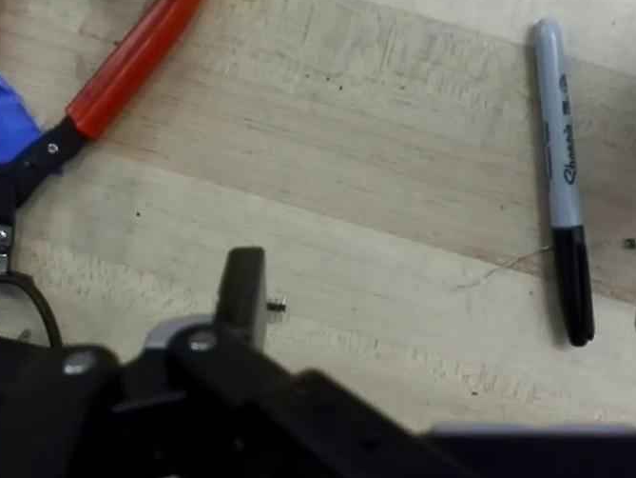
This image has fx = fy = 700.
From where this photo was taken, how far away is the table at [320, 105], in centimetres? About 29.6 centimetres
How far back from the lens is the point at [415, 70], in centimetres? About 29.2 centimetres
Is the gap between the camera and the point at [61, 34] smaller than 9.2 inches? No
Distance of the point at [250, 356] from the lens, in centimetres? About 11.4 centimetres
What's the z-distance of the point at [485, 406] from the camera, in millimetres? About 307 millimetres
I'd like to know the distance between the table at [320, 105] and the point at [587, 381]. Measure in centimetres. About 16.5 centimetres
